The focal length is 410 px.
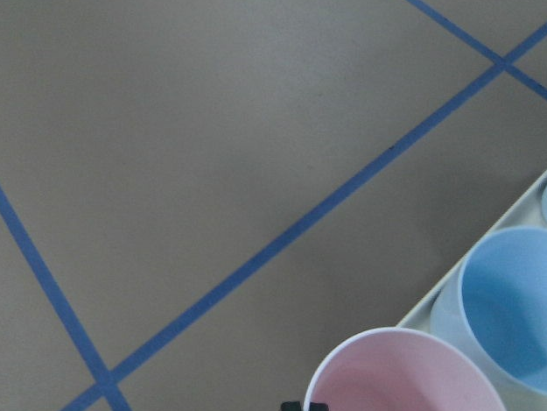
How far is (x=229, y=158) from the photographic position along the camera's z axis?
1.148 ft

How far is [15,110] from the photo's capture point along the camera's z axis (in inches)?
15.06

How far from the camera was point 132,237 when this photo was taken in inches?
12.58

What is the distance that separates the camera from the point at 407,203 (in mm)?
324

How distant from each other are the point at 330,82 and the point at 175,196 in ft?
0.587

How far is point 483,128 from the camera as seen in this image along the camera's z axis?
13.91 inches

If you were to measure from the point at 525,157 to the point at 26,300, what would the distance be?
1.346 ft

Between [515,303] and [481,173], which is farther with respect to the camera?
[481,173]

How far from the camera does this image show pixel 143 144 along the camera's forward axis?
14.16 inches

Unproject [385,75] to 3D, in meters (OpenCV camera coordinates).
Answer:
(0.106, -0.123, 0.385)

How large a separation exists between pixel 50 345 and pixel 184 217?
0.129 metres

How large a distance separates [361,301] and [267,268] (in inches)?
2.86

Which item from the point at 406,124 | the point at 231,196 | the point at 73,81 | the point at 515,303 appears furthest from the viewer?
the point at 73,81

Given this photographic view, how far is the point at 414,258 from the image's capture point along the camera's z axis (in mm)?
304

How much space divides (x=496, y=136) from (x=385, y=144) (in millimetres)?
96

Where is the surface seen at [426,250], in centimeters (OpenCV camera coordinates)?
(11.6, 3.4, 30.6)

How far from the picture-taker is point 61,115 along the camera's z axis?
1.238ft

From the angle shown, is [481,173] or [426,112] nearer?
[481,173]

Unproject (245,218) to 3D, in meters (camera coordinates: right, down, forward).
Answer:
(-0.022, 0.010, 0.323)

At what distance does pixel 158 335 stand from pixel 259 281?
7.9cm

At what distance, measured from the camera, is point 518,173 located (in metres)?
0.333

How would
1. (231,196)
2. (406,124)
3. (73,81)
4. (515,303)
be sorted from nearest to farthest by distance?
(515,303) < (231,196) < (406,124) < (73,81)
